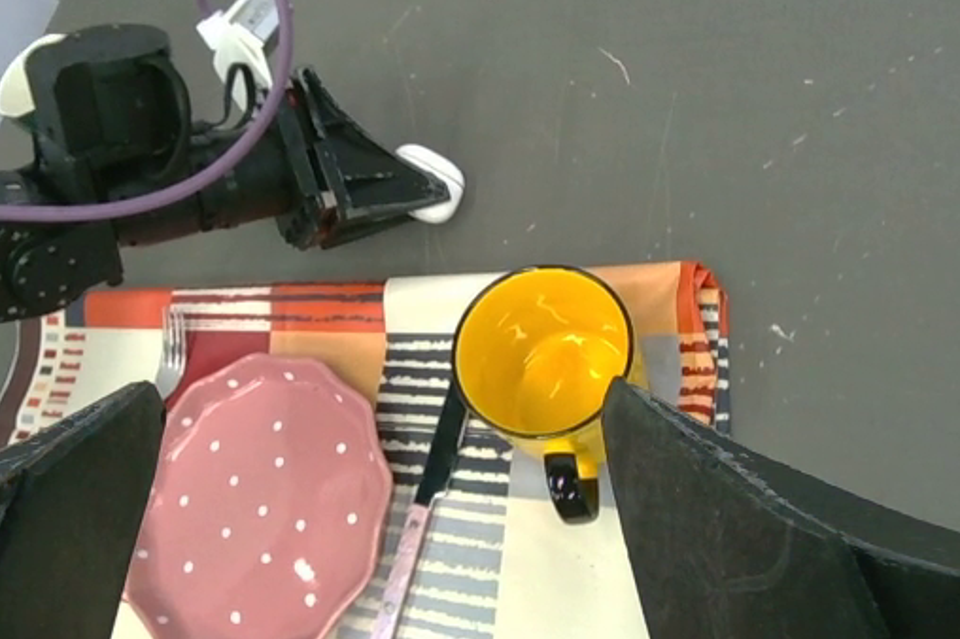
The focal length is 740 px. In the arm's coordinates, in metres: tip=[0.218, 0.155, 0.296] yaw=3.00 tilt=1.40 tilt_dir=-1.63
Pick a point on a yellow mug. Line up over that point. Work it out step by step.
Yellow mug: pixel (545, 339)
Where the gripper would land: (614, 586)
Error right in the picture ≈ -0.018 m
Error up in the picture ≈ 0.134 m
Picture right, in the arm's axes = (cos(yaw), sin(yaw)) = (cos(3.00), sin(3.00)) = (-0.990, 0.141)
Picture up, in the arm's axes = (-sin(yaw), cos(yaw)) = (-0.141, -0.990)
Move = error right × picture right + error up × picture up = -0.018 × (-0.990, 0.141) + 0.134 × (-0.141, -0.990) = (-0.001, -0.135) m
Goal = tip + move = (0.218, 0.155) + (-0.001, -0.135) = (0.217, 0.020) m
Distance to move = √((-0.001)² + (-0.135)²) = 0.135 m
Lined up before the move (within 0.02 m)? 0.135 ≥ 0.02, so no
